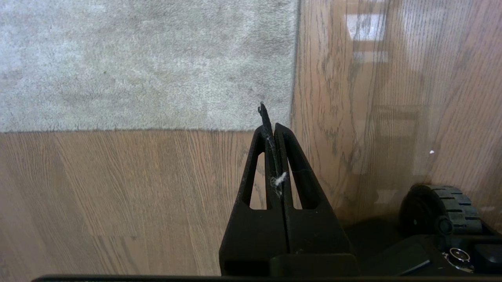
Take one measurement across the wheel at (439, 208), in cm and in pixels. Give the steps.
Physical size ≈ 13.4 cm
Endpoints: (400, 210), (475, 208)
Size in pixels = √((475 − 400)² + (210 − 208)²) = 75 px
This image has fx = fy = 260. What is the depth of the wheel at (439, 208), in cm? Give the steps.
Distance = focal length × physical size / size in pixels = 260 × 13.4 / 75 = 46.5 cm
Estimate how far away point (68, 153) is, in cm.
53.5
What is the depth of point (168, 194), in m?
0.567
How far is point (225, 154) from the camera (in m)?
0.521
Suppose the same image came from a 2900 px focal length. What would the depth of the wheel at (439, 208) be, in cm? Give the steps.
Distance = focal length × physical size / size in pixels = 2900 × 13.4 / 75 = 518.1 cm
